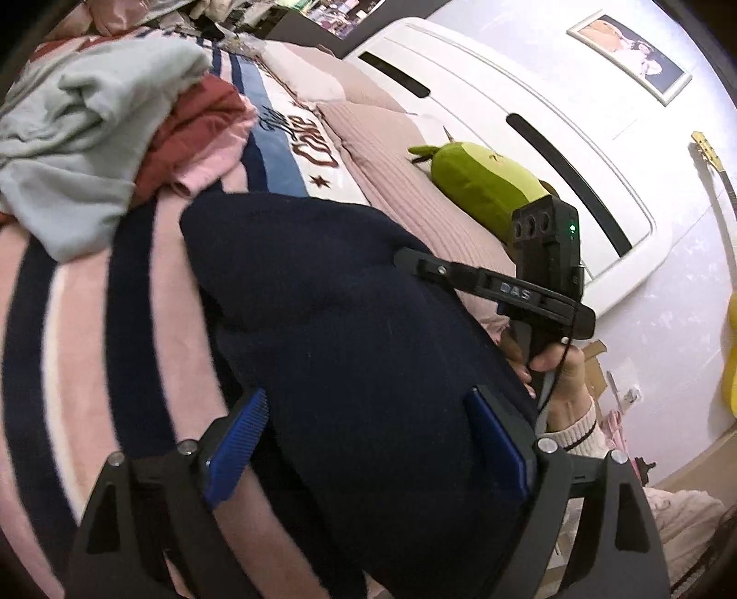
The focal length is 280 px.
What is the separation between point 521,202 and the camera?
0.43 m

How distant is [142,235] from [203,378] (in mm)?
111

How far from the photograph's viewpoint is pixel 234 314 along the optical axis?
0.470 ft

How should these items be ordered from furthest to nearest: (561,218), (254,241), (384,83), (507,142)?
1. (384,83)
2. (507,142)
3. (561,218)
4. (254,241)

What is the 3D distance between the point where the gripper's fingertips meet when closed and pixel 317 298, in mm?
50

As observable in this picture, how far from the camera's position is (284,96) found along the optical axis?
55.0 centimetres

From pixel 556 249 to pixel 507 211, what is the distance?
0.31 meters

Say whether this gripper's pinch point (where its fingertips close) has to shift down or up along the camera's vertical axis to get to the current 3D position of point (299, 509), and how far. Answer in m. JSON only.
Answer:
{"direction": "down", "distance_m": 0.071}

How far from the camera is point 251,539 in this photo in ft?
0.32

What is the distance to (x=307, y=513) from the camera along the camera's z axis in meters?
0.12

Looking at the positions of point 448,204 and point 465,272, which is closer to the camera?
point 465,272

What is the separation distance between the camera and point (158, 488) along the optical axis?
53 millimetres

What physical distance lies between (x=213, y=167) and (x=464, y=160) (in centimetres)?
43.4

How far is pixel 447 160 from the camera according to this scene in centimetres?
47.6

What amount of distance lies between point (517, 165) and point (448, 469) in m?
0.57

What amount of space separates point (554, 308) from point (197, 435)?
228mm

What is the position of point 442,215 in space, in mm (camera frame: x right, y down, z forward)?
(116, -149, 408)

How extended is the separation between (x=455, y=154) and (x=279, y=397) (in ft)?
1.73

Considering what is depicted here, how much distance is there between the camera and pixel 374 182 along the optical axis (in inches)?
17.51

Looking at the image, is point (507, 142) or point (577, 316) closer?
point (577, 316)

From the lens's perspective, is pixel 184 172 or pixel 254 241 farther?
pixel 184 172

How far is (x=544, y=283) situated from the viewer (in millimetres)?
204

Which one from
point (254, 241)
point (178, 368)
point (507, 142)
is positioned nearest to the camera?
point (178, 368)

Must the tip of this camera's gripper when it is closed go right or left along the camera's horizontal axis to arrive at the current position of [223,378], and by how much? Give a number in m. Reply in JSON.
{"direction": "left", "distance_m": 0.082}

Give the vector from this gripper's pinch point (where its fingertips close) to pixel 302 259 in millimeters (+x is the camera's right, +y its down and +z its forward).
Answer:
(-36, -64, 21)

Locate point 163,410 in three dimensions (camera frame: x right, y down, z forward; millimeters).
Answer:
(-102, 50, 107)

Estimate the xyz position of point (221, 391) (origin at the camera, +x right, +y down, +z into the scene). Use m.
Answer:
(-0.081, 0.044, 0.137)
